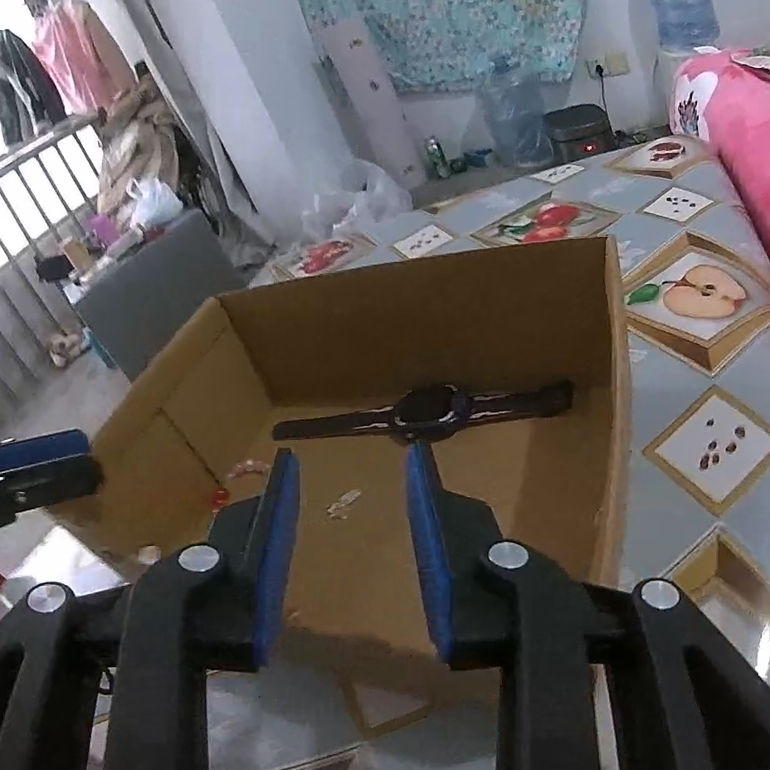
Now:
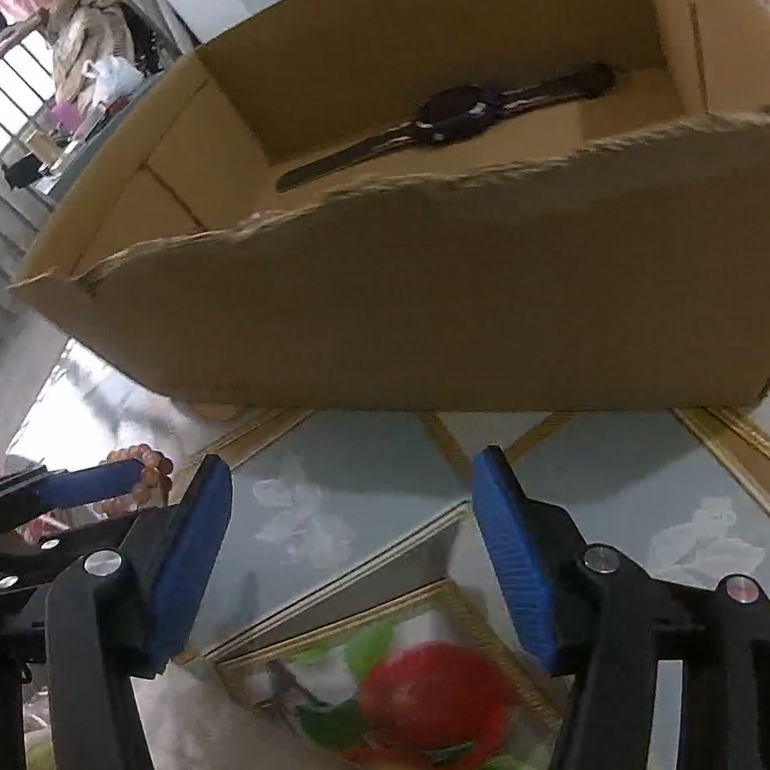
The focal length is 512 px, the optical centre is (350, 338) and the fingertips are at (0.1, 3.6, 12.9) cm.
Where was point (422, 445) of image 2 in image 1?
[338, 704]
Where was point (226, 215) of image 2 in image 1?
[226, 455]
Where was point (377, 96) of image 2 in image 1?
[370, 371]
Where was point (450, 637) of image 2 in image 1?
out of view
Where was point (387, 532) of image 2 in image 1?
[303, 752]
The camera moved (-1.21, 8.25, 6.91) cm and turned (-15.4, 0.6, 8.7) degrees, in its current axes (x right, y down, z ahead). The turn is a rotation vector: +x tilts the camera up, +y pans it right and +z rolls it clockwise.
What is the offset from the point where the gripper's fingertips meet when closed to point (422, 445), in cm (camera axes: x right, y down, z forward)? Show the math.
Same point in image 1: (338, 704)
Lens distortion: too large to triangulate
Estimated depth ≈ 18.9 cm
Right of the camera ≈ 2.7 cm
Down from the camera ≈ 4.1 cm
From the fingertips = (right, down, depth) - fingertips = (2.7, 4.1, 18.9) - (0.1, 3.6, 12.9) = (2.6, 0.5, 6.0) cm
Between the fingers? no
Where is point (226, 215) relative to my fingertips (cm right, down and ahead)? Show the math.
Same point in image 1: (226, 455)
Lens distortion: too large to triangulate
Estimated depth ≈ 33.5 cm
Right of the camera ≈ -8.5 cm
Down from the camera ≈ -8.4 cm
From the fingertips = (right, down, depth) - fingertips = (-8.5, -8.4, 33.5) - (0.1, 3.6, 12.9) = (-8.6, -12.0, 20.6) cm
Between the fingers? no
